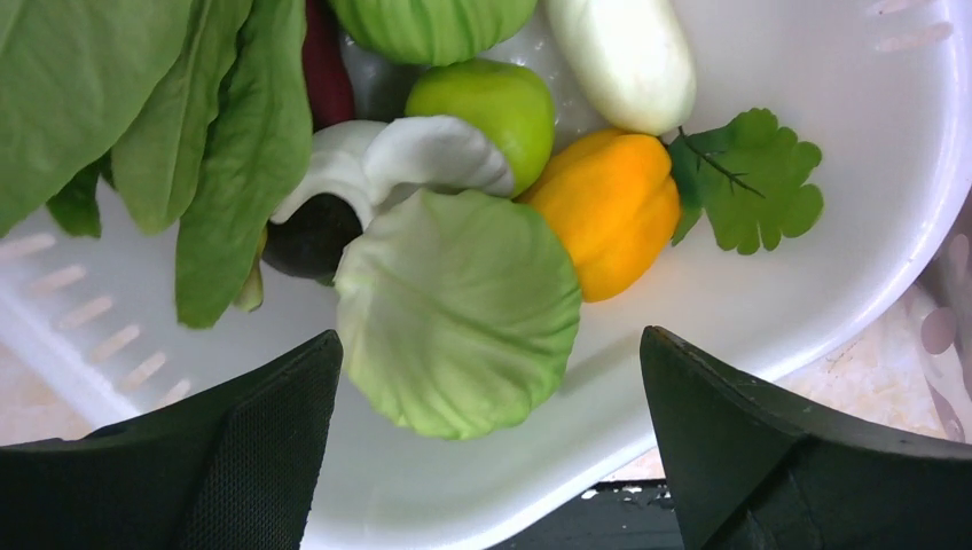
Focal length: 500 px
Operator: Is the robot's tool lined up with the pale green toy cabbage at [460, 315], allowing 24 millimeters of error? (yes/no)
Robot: yes
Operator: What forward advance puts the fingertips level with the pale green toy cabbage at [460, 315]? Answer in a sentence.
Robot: The approach depth from the fingertips to the pale green toy cabbage at [460, 315] is about 14 millimeters.
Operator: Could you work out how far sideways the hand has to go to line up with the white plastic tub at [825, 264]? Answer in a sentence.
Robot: Seen from the wrist camera, the white plastic tub at [825, 264] is offset from the fingertips by 123 millimeters right.
